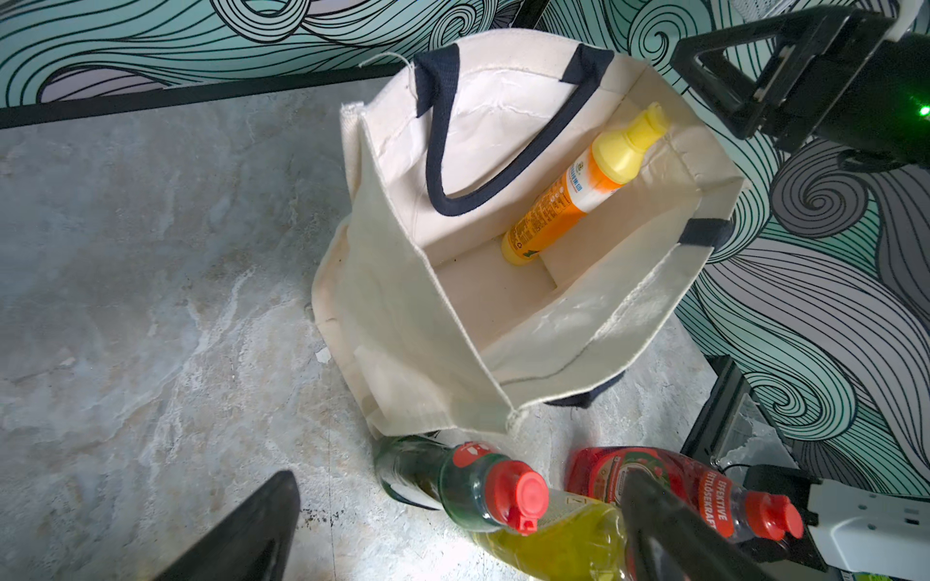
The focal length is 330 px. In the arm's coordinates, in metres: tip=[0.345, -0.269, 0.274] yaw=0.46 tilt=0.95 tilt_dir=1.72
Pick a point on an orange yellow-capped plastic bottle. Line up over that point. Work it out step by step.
Orange yellow-capped plastic bottle: at (608, 164)
Going straight down, the gripper lands at: (353, 460)
Gap right in the image ≈ 0.193 m
Gap up in the image ≈ 0.252 m
Image right, in the arm's axes = (cos(yaw), sin(yaw)) = (cos(0.46), sin(0.46)) = (0.896, 0.444)
Image up, in the arm's axes = (-sin(yaw), cos(yaw)) = (-0.444, 0.896)
Move = gap right · image right + gap up · image up = 0.193 · (0.896, 0.444) + 0.252 · (-0.444, 0.896) = (0.061, 0.311) m
Target = tip + move = (0.345, -0.269) + (0.061, 0.311) = (0.406, 0.042) m
Distance to move = √(0.061² + 0.311²) = 0.317 m
Lined up before the move (within 0.02 m)? 0.317 ≥ 0.02, so no
